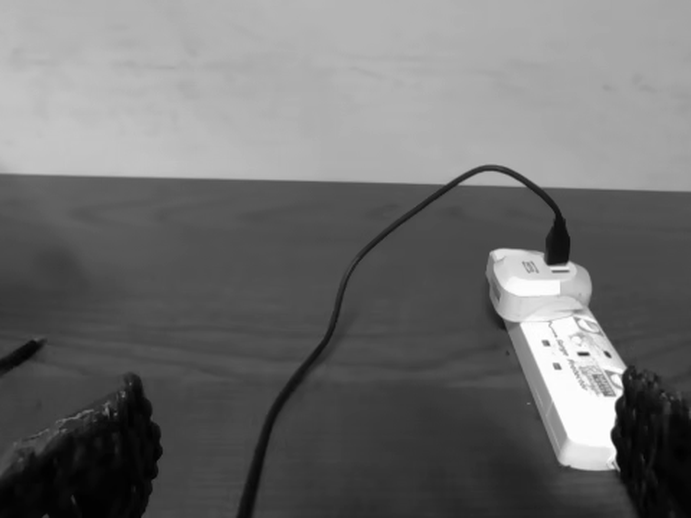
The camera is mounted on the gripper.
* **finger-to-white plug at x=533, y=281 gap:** 26 centimetres
